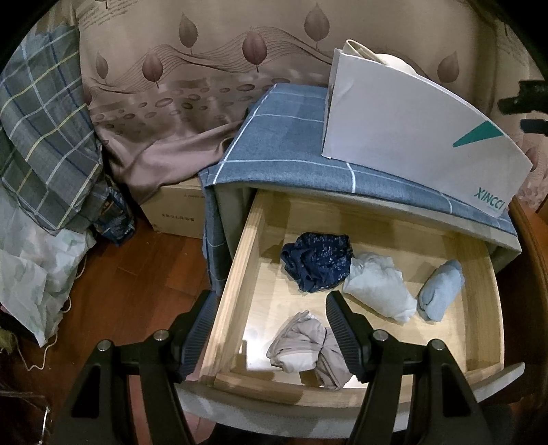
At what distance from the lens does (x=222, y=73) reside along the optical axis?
378 millimetres

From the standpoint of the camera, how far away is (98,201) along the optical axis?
491 mm

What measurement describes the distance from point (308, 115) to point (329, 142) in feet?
0.400

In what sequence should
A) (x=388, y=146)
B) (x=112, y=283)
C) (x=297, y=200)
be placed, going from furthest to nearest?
1. (x=112, y=283)
2. (x=297, y=200)
3. (x=388, y=146)

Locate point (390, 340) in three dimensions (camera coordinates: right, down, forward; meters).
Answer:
(0.047, 0.041, 0.065)

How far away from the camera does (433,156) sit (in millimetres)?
162

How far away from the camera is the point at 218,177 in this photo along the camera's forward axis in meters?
0.189

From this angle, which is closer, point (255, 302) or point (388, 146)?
point (388, 146)

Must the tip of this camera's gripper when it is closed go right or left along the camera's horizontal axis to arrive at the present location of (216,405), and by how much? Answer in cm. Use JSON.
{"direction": "left", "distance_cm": 3.5}

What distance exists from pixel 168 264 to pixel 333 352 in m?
0.622

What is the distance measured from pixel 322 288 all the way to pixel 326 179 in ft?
0.476

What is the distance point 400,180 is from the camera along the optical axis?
18.9cm

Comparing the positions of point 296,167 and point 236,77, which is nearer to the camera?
point 296,167

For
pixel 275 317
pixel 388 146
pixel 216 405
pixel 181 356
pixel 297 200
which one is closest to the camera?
pixel 181 356

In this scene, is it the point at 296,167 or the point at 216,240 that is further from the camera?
the point at 216,240

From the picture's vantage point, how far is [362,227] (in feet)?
1.096

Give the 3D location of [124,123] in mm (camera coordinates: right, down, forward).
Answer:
(-453, -349, 464)

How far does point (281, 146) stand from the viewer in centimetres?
21.9

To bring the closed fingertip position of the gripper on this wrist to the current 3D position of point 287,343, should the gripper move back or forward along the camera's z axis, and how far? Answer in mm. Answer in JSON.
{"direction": "forward", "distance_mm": 60}

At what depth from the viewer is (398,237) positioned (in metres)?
0.325

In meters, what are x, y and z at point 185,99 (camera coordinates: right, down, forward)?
(-0.227, -0.365, 0.444)

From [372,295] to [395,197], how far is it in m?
0.125

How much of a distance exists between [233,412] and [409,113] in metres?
0.278

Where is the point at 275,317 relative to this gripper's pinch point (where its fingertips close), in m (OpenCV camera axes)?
(0.006, 0.067, 0.119)

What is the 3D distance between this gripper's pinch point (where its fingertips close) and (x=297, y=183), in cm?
9.8

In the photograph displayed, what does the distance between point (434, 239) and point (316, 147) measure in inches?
12.18

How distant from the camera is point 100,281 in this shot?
58.7cm
